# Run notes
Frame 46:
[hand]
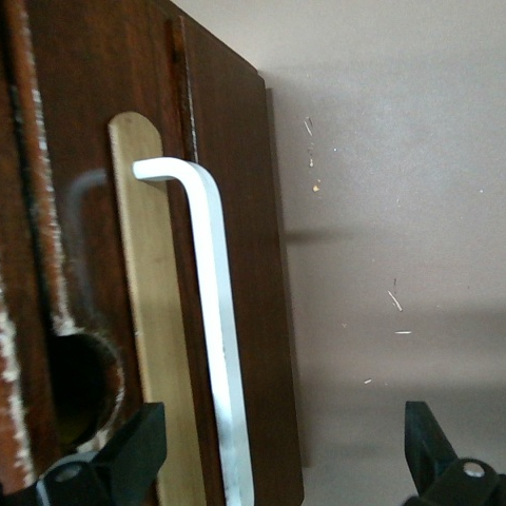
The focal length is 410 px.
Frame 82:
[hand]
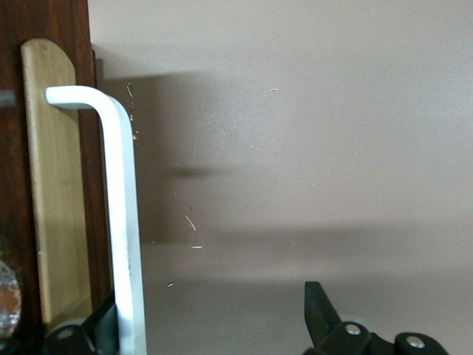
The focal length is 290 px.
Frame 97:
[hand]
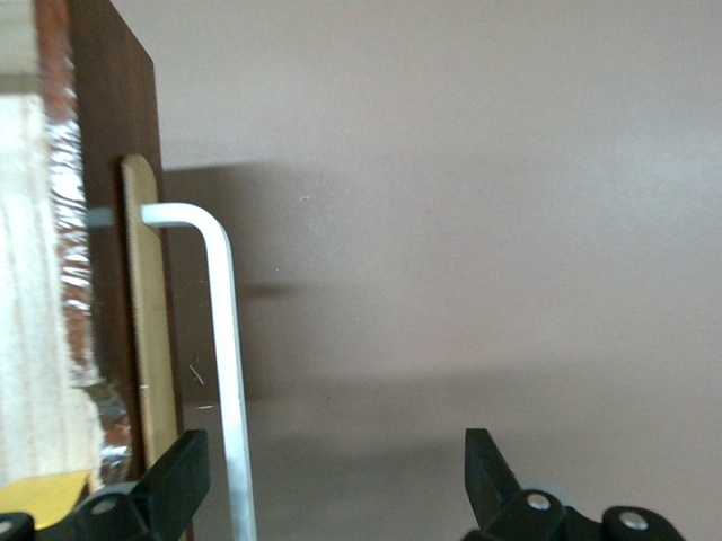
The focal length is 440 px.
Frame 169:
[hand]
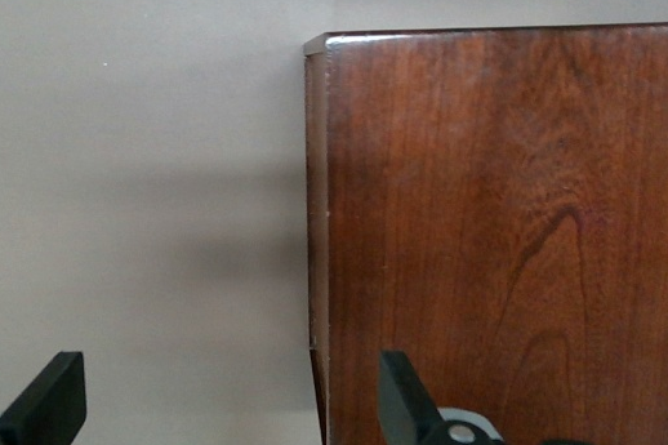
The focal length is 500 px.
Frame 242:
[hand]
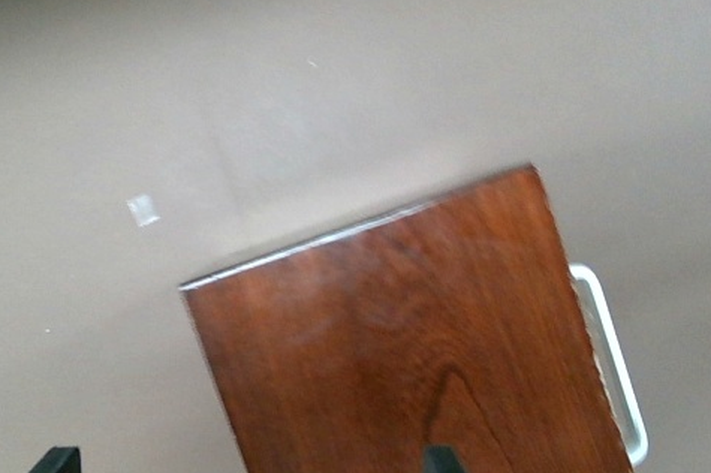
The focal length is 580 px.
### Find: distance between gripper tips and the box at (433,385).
around 26.0 centimeters

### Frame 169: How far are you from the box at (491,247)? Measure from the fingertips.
around 22.7 centimeters

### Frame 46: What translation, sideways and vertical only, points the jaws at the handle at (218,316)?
left: 2.7 centimeters, then up: 3.8 centimeters

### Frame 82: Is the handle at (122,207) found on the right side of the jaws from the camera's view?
no

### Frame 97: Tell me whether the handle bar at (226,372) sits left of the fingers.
yes

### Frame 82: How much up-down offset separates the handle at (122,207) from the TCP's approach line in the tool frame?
up: 5.4 centimeters

